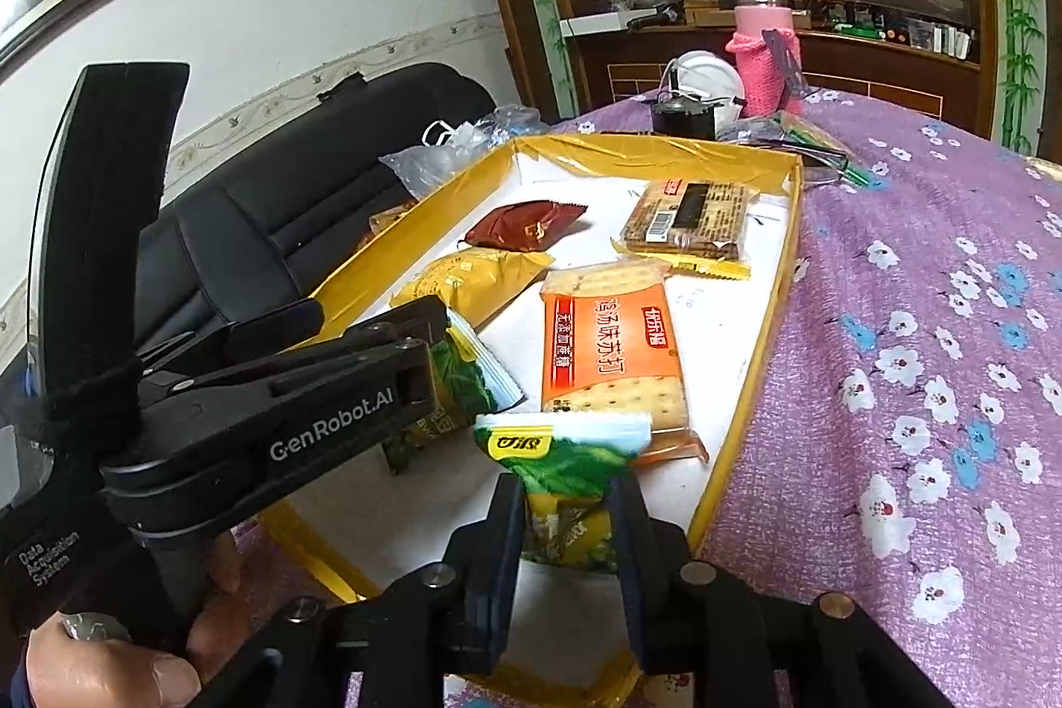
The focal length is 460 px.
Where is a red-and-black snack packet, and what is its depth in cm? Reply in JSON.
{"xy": [533, 225], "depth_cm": 27.3}
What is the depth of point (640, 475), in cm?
15.9
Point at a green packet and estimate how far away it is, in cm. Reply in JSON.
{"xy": [567, 457], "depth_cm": 11.6}
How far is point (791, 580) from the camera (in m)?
0.123
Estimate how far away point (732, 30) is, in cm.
87.5
